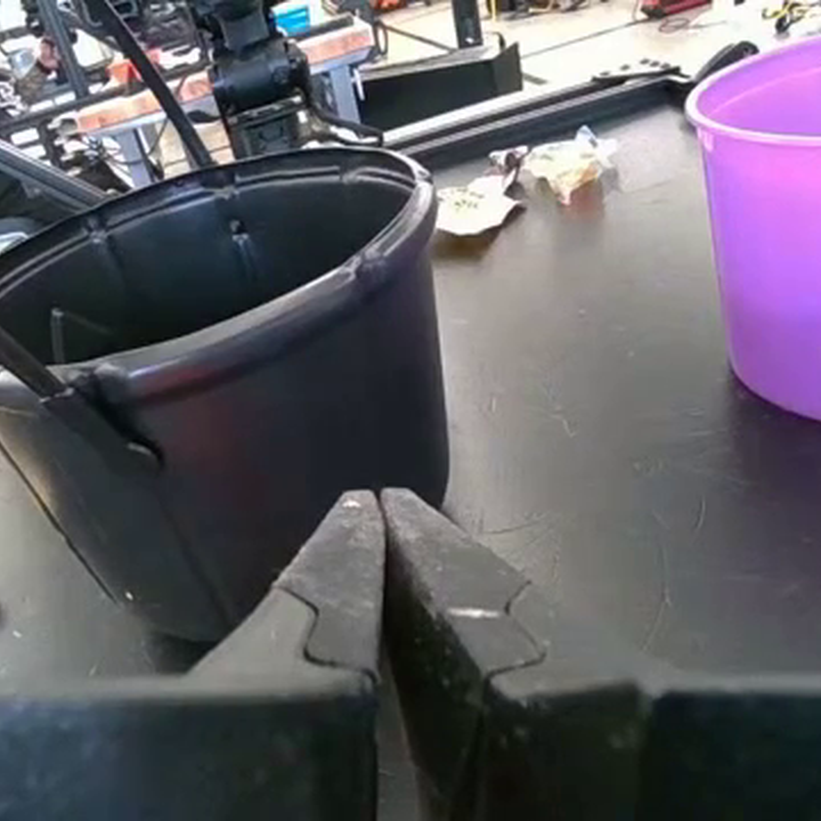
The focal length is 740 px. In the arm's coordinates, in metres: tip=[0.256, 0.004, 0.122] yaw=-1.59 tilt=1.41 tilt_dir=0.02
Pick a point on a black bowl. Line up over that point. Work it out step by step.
Black bowl: at (217, 343)
Where the gripper would land: below the image
Offset right in the image: about -0.030 m
Offset up in the image: about 0.074 m
Image right, in the arm's axes = (cos(yaw), sin(yaw)) = (cos(-1.59), sin(-1.59)) = (-0.019, -1.000)
Image up, in the arm's axes = (-sin(yaw), cos(yaw)) = (1.000, -0.019)
Move = offset right * image right + offset up * image up = -0.030 * (-0.019, -1.000) + 0.074 * (1.000, -0.019) = (0.075, 0.029) m
New position = tip + move = (0.256, 0.004) + (0.075, 0.029) = (0.331, 0.033) m
Length of the move = sqrt(0.075^2 + 0.029^2) = 0.080 m
Already lined up (within 0.02 m)? 0.080 >= 0.02, so no
